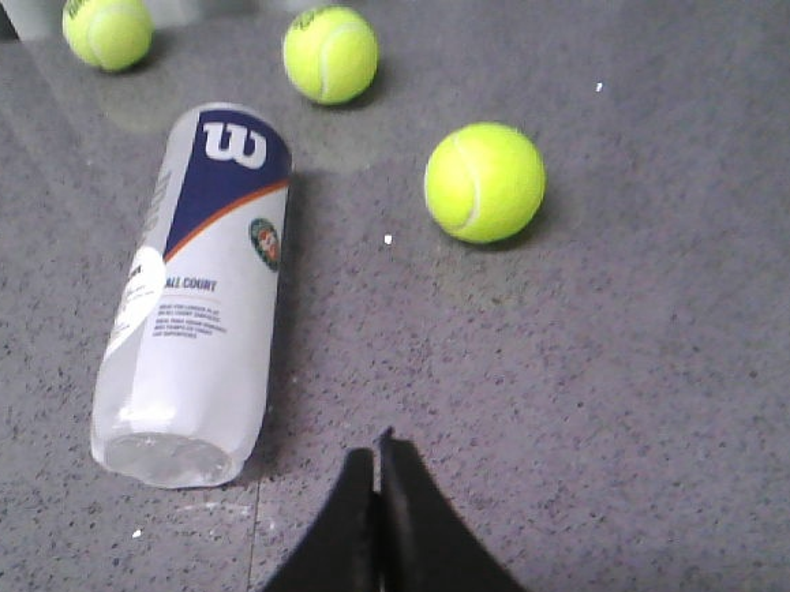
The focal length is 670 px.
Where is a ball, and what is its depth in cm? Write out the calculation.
Position in the image: (485, 171)
Endpoints: (425, 182), (545, 182)
Size in pixels = 545 - 425 = 120 px
Physical size ≈ 6.4 cm
Distance from the camera = focal length · physical size / size in pixels = 670 · 6.4 / 120 = 35.7 cm
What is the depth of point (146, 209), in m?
0.437
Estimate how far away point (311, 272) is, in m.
0.384
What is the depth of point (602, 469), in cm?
28.9
